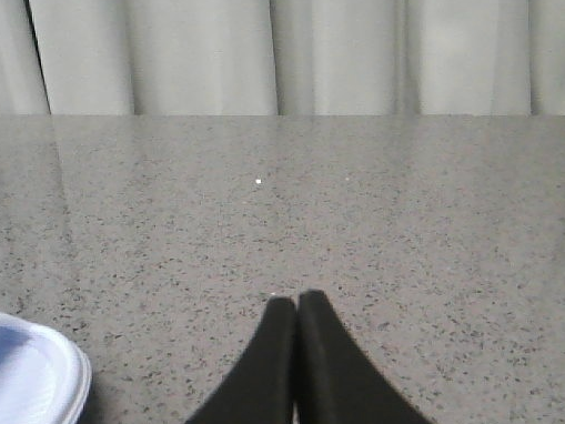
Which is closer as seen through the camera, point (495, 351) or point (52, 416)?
point (52, 416)

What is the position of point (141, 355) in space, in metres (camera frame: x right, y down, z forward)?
(-0.064, 0.065, 0.255)

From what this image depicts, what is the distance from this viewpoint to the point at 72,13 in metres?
0.585

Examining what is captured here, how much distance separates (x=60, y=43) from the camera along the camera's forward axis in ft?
1.966

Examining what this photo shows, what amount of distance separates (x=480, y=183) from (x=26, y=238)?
33.2 cm

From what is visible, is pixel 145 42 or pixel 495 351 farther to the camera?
pixel 145 42

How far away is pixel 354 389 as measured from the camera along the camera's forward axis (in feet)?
0.256

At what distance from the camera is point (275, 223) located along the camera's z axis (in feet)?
1.221

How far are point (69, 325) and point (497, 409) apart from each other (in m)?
0.200

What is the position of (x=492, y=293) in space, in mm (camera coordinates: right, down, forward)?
(112, 44, 291)

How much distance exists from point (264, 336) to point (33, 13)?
60.4cm

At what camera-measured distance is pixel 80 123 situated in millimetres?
598

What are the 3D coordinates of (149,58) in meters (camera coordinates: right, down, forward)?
(-0.152, -0.175, 0.619)

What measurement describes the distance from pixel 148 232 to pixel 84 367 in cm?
15.7

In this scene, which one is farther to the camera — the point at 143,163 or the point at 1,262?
the point at 143,163

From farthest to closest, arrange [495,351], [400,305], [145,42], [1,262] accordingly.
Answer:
[145,42]
[1,262]
[400,305]
[495,351]

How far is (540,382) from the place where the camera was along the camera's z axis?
0.761 ft

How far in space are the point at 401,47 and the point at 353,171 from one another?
0.734ft

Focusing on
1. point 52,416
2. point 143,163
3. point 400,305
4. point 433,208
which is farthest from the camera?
point 143,163

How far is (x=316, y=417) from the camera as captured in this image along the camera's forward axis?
7.4cm

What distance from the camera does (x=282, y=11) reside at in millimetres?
591

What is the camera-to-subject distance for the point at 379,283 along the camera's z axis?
0.303 meters

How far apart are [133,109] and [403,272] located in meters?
0.436
